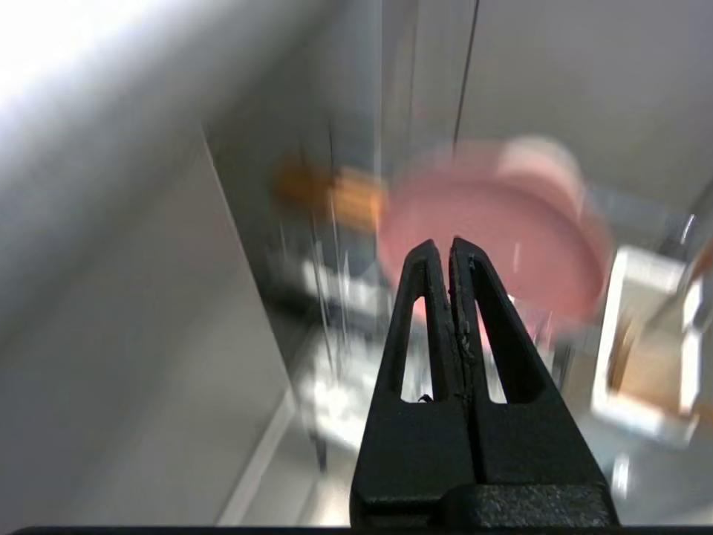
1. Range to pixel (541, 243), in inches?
about 15.7in
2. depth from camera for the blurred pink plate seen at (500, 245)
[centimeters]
about 41.8cm
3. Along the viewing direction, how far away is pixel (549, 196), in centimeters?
about 36.8cm
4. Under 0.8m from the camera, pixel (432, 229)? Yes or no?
yes
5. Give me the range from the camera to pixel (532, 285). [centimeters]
about 41.6cm
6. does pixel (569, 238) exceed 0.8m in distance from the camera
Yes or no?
no
